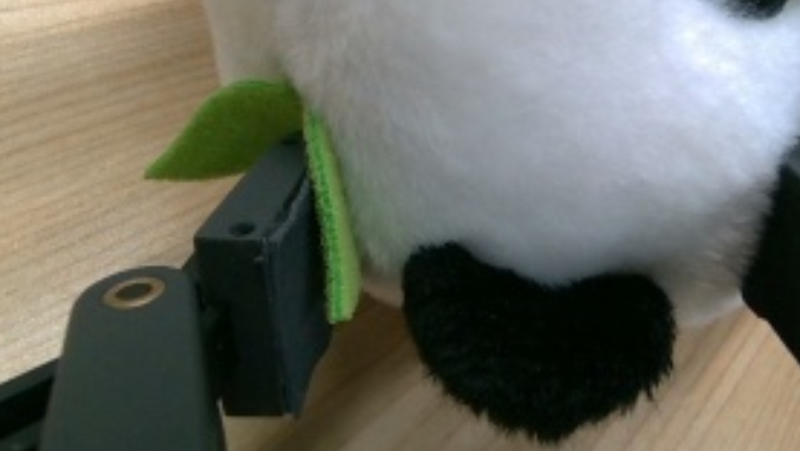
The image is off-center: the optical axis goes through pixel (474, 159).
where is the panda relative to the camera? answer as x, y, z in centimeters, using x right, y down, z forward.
(1.3, -1.9, 7.7)

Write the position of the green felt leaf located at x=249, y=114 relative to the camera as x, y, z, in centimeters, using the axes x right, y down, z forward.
(-3.3, -0.7, 9.2)

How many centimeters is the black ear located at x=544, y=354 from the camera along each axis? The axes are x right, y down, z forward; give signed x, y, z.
(0.9, 2.5, 8.0)

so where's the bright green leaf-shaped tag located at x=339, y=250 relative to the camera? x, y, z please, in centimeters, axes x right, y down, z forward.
(-1.7, 1.1, 7.9)

